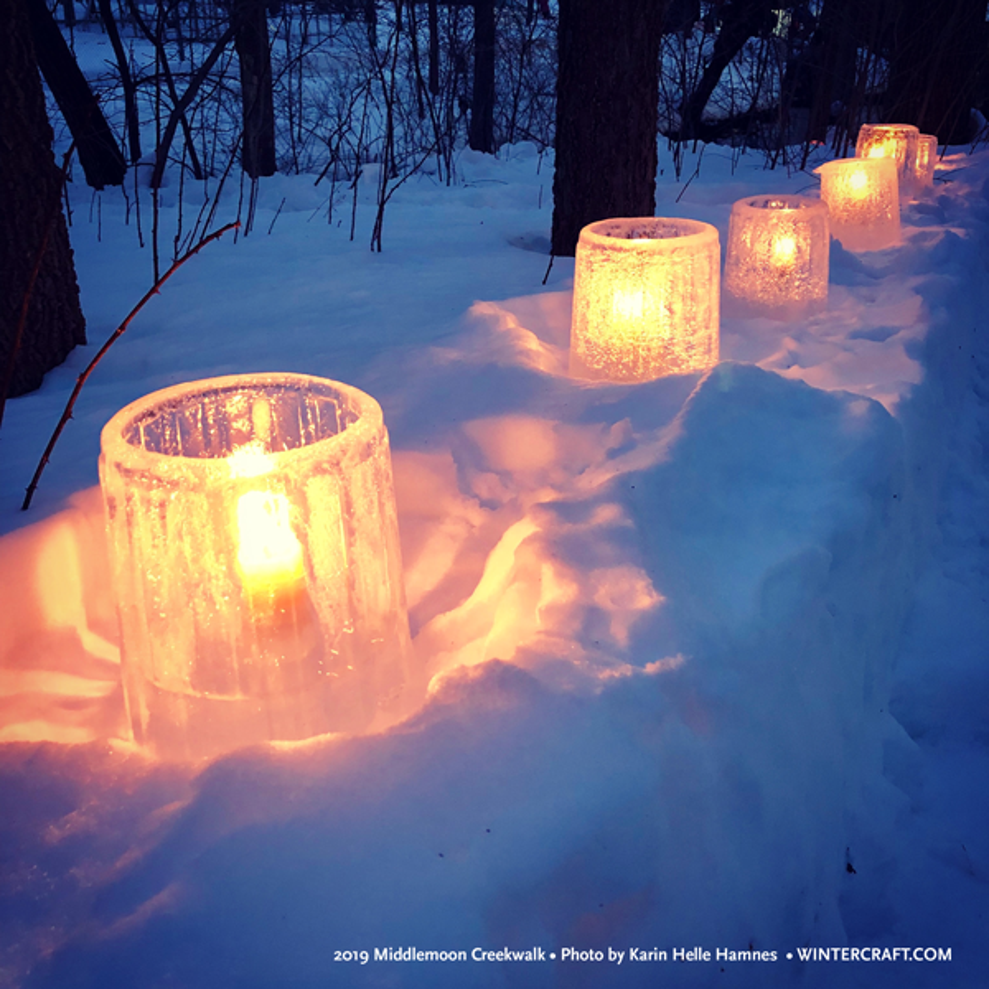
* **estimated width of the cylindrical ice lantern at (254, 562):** 23.2 cm
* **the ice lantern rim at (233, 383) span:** 23.0 cm
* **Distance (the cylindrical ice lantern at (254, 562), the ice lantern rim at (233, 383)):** 19.5 cm
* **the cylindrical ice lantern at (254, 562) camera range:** 108.2 cm
